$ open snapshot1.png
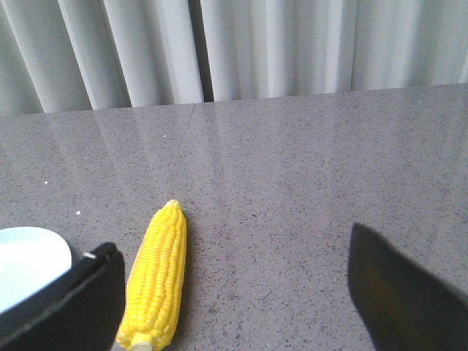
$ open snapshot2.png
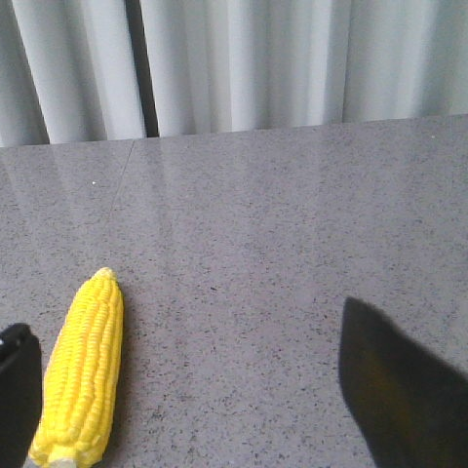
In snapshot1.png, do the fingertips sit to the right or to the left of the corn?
right
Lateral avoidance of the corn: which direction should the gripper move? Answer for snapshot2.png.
right
